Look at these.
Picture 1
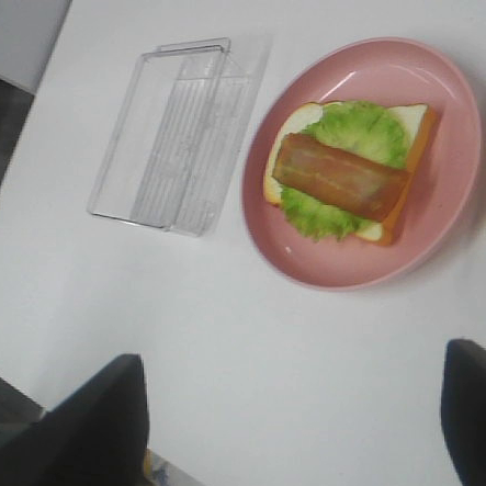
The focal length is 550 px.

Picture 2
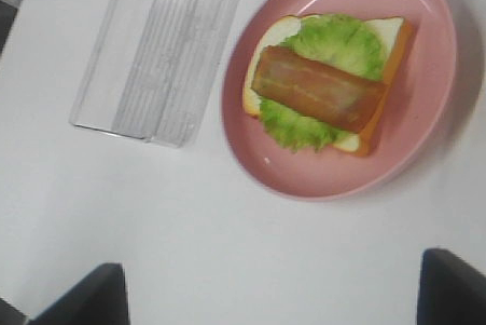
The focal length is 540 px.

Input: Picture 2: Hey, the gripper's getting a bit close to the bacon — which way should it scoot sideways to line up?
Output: right
